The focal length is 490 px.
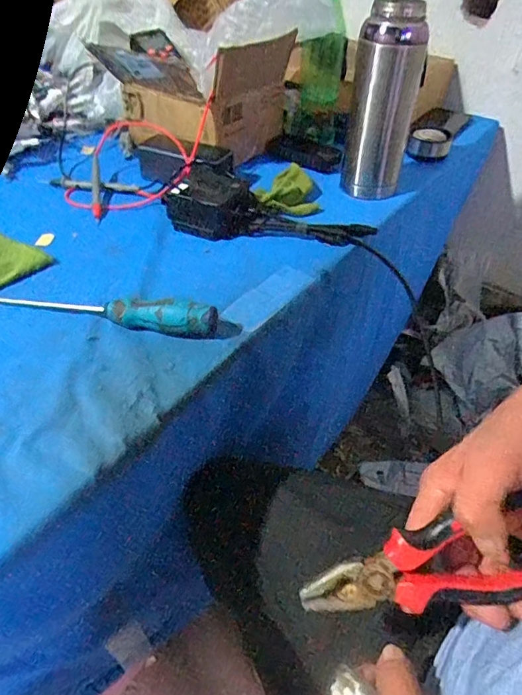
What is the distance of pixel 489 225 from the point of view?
0.998 metres

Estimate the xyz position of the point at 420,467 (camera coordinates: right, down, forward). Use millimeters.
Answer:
(338, 255, 1039)

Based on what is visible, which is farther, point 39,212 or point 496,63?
point 496,63

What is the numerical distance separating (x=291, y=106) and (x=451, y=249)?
0.478 metres

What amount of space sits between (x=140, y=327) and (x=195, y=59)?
518 mm

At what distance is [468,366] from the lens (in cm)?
105.1

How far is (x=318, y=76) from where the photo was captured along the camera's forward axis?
0.749 metres

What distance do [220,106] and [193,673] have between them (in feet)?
2.820

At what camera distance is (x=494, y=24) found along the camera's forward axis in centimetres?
85.0

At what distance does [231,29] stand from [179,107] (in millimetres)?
131

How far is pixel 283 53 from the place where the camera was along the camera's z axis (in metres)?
0.679

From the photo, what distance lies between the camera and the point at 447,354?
41.74 inches

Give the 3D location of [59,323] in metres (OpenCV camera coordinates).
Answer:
(-0.192, -0.023, 0.467)

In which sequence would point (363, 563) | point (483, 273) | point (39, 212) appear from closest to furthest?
point (363, 563) → point (39, 212) → point (483, 273)

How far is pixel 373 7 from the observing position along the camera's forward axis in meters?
0.544

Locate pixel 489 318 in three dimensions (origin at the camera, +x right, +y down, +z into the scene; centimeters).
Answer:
(50.1, -6.3, 107.1)

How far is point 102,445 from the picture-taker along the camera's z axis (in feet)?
1.203

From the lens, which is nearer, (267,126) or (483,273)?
(267,126)

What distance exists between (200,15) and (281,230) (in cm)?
53.4

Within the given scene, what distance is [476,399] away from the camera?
1.035 metres

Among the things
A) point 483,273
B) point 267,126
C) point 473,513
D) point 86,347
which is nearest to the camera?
point 473,513

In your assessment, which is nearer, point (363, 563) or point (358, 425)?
point (363, 563)

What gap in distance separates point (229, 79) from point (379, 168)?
0.743ft
